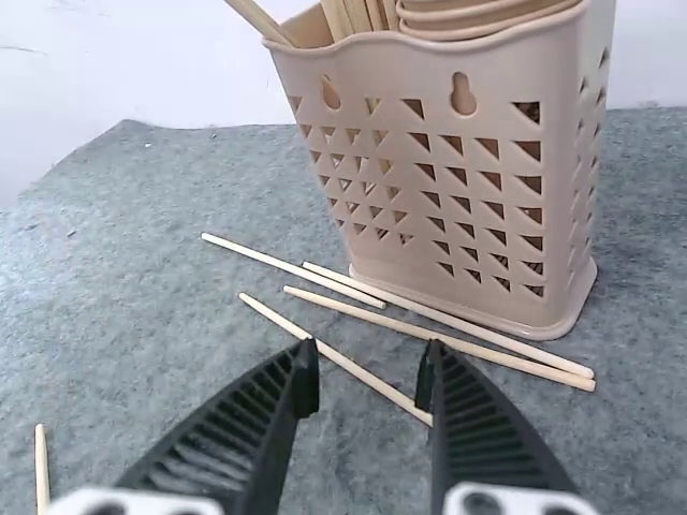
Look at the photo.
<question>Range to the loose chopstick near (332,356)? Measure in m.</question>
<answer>0.27</answer>
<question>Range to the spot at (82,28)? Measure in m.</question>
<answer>0.61</answer>
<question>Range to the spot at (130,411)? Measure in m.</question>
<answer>0.29</answer>
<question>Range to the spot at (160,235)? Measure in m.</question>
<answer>0.42</answer>
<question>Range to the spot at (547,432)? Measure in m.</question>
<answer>0.21</answer>
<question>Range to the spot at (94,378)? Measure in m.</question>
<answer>0.32</answer>
